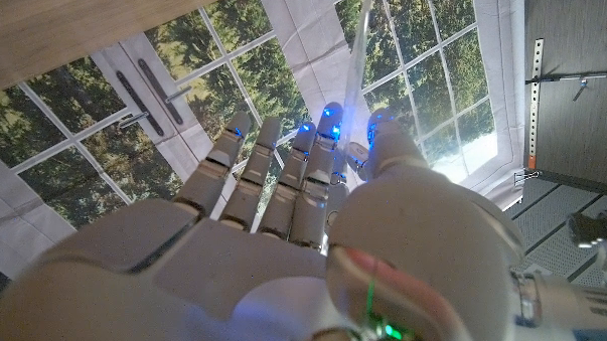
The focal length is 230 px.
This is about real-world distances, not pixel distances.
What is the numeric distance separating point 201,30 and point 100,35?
0.16m

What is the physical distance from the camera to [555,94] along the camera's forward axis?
1.39 meters

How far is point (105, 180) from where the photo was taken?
1.528 feet

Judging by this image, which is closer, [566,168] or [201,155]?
[201,155]

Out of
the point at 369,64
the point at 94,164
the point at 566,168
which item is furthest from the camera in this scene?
the point at 566,168

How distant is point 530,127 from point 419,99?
61.00 inches

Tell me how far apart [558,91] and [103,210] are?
222.8 centimetres

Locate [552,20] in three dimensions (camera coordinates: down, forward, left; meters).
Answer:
(-0.776, 1.284, -1.397)

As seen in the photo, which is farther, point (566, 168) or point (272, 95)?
point (566, 168)

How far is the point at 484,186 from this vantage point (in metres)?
0.77

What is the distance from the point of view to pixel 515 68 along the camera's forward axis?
666 mm

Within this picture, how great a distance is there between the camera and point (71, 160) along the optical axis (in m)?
0.44

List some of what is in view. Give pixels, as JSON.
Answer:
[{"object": "thin clear pipette", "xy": [354, 60]}]

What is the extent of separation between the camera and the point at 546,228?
1451mm

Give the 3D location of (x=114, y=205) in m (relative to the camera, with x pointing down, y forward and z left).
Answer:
(0.070, 0.482, 0.402)

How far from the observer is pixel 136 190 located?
0.49 metres

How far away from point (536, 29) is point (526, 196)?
105.1 centimetres

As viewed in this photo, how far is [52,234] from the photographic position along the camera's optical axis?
46.3 centimetres
